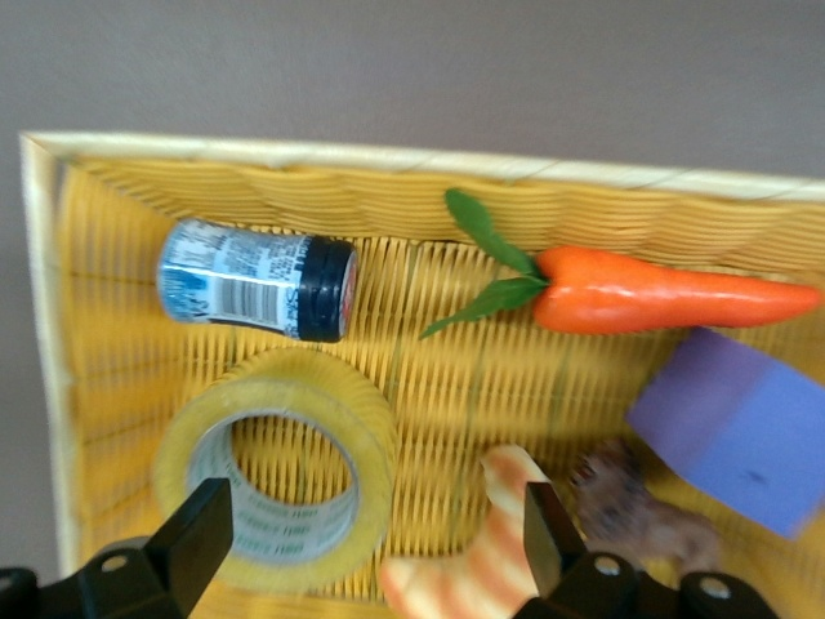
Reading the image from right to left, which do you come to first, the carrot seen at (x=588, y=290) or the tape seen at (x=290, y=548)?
the carrot
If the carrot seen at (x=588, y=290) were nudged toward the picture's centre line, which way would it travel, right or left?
left
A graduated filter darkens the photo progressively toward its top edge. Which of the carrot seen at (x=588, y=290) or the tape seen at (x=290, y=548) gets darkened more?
the carrot
